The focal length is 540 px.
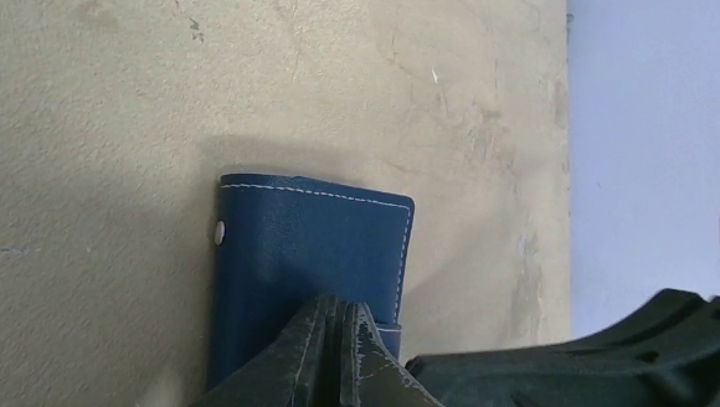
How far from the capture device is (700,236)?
1.634ft

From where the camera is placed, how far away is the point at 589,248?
0.549 m

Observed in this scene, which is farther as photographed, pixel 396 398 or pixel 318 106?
pixel 318 106

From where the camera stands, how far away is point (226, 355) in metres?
0.142

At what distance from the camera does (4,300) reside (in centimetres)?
10.6

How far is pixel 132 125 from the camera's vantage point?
0.424 feet

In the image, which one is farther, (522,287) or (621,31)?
(621,31)

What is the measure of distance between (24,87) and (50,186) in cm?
2.1

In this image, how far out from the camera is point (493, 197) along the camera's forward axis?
0.336m

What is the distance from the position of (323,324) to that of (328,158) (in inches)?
3.52

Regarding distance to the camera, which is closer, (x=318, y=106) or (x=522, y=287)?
(x=318, y=106)

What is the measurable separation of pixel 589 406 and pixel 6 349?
164 millimetres

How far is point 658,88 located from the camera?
50.8 centimetres

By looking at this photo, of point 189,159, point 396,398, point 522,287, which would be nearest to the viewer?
point 396,398

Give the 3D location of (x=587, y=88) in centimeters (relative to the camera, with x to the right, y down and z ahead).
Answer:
(23.1, -11.6, 54.2)

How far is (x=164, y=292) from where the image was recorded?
0.449ft

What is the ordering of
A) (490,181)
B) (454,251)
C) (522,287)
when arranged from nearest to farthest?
(454,251), (490,181), (522,287)

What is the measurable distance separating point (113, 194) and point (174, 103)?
29 millimetres

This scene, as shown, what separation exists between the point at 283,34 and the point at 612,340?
16.2 centimetres

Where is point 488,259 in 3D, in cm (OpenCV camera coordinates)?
(8.0, 3.5, 33.1)

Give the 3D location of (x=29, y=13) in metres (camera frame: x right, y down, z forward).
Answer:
(-0.068, -0.039, 0.110)

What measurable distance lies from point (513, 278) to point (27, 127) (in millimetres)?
323

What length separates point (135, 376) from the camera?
12.9 cm
